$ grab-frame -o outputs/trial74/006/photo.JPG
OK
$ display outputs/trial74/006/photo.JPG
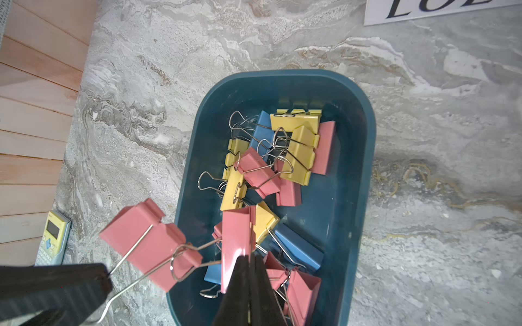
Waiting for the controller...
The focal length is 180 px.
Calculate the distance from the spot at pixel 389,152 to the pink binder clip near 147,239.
8.4 inches
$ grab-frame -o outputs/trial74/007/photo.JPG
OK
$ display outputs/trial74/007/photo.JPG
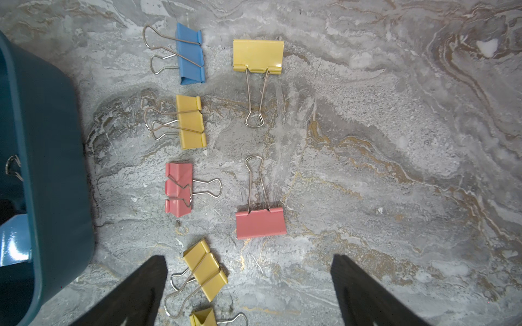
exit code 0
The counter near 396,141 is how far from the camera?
7.8 inches
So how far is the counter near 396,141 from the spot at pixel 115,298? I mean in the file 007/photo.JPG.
10.0 inches
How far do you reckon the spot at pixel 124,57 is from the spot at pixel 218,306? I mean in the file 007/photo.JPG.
11.2 inches
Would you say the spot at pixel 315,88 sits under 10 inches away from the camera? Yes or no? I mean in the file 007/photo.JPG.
Yes
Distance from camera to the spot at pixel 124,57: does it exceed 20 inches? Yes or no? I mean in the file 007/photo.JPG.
No
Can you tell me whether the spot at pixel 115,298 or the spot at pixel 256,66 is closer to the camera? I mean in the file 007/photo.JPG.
The spot at pixel 115,298
